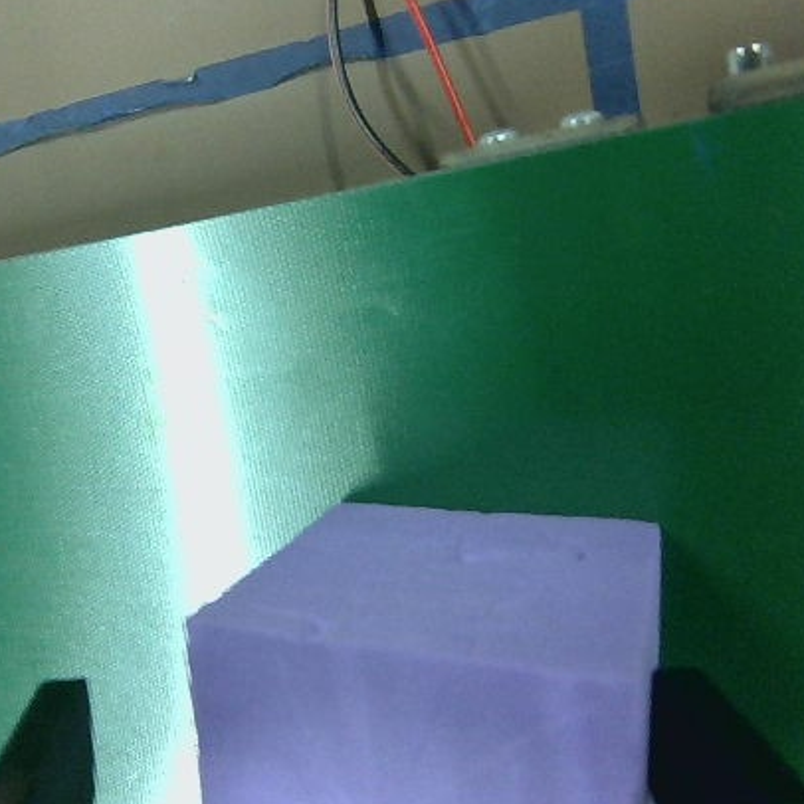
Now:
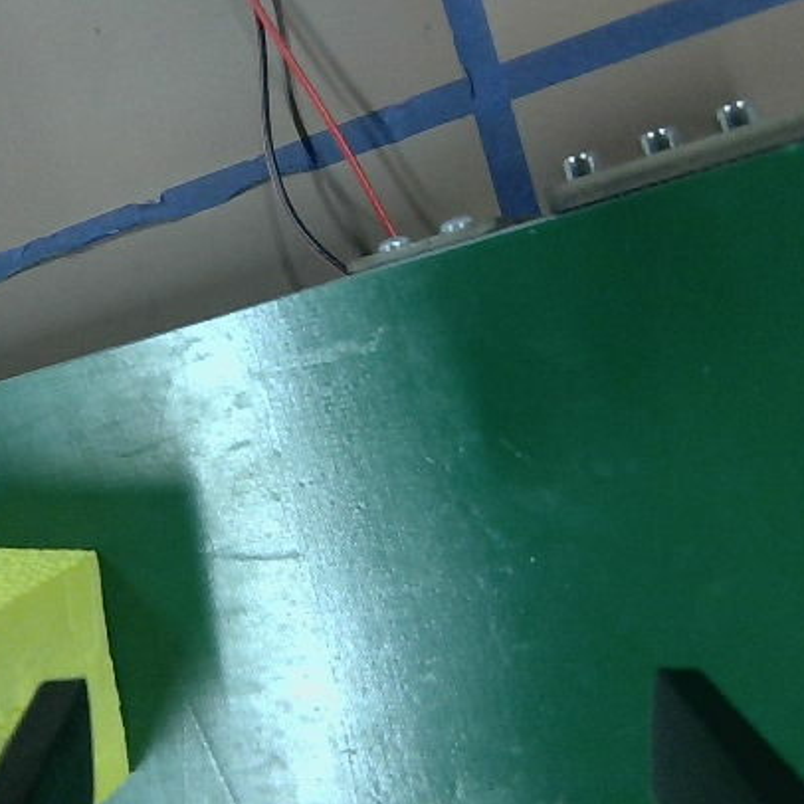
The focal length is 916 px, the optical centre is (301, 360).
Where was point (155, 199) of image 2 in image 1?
[187, 77]
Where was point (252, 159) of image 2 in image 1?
[308, 40]
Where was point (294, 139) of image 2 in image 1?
[359, 21]
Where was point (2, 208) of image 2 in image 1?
[5, 72]
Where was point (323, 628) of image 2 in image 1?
hidden
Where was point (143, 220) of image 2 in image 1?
[169, 100]
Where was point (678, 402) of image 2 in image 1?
out of view
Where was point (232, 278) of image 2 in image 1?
[267, 177]
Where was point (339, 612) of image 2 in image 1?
hidden
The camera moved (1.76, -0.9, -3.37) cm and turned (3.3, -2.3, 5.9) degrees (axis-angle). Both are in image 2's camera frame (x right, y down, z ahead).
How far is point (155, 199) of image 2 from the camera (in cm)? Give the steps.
Same point in image 1: (187, 77)
Lens distortion: small
With the camera's turn undone = (187, 77) rotated by (-3.3, 2.3, -5.9) degrees = (200, 146)
Parallax in y = 146 - 199 = -53 px
Pixels from centre = 146 - 360 = -214 px
Depth = (focal length · move down - pixels from centre · move ahead) / parallax = (916 · (-0.9) - (-214) · (-3.37)) / (-53) = (-824.4 - 721.18) / (-53) = -1545.58 / (-53) = 29.2 cm
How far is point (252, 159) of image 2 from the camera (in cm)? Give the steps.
Same point in image 1: (308, 40)
Lens distortion: small
With the camera's turn undone = (308, 40) rotated by (-3.3, 2.3, -5.9) degrees = (315, 97)
Parallax in x = 315 - 252 = 63 px
Pixels from centre = 315 - 301 = 14 px
Depth = (focal length · move right - pixels from centre · move ahead) / parallax = (916 · 1.76 - 14 · (-3.37)) / 63 = (1612.16 - (-47.18)) / 63 = 1659.34 / 63 = 26.3 cm
